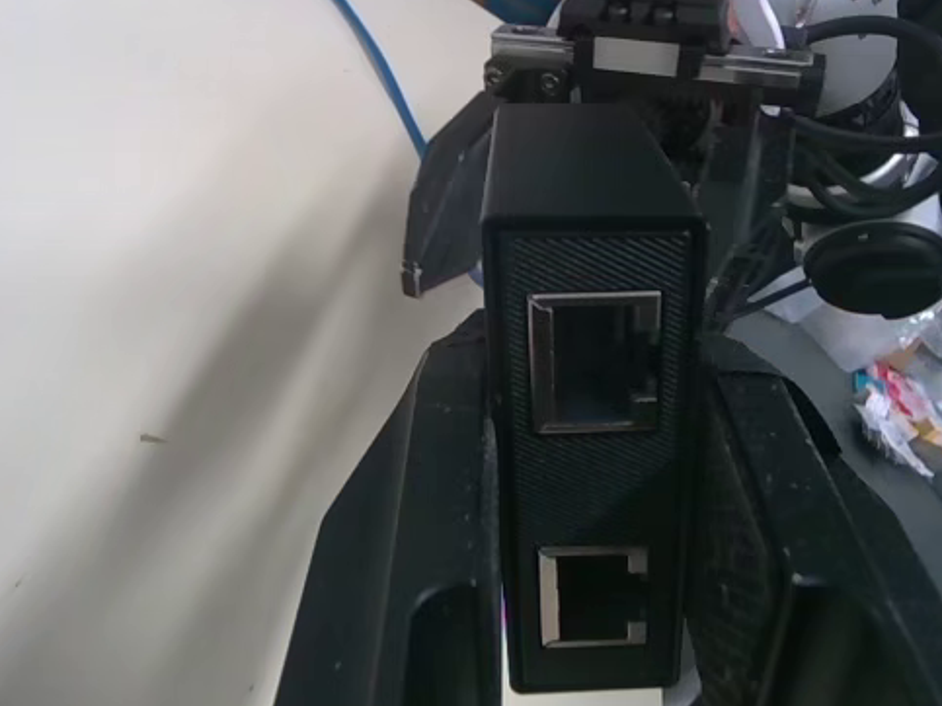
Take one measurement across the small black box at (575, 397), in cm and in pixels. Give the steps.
Real span ≈ 2.0 cm
Edge pixels: (492, 397), (693, 397)
Apparent span = 693 - 492 = 201 px
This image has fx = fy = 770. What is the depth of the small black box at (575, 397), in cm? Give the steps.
Distance from the camera = focal length × real span / apparent span = 770 × 2.0 / 201 = 7.7 cm
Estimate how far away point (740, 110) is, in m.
0.16
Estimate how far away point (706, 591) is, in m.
0.07
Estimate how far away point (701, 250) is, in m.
0.07
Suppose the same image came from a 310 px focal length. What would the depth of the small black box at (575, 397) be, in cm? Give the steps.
Distance from the camera = focal length × real span / apparent span = 310 × 2.0 / 201 = 3.1 cm
